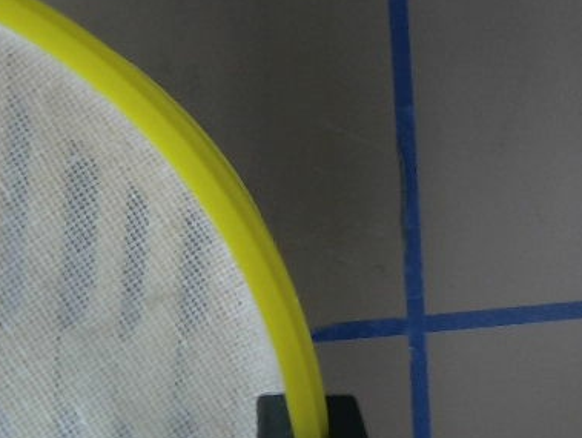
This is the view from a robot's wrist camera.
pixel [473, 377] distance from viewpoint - 403 millimeters
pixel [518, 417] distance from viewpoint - 410 millimeters
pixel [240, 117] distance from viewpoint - 363 millimeters
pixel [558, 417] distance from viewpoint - 413 millimeters
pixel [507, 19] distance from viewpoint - 370 millimeters
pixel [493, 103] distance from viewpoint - 377 millimeters
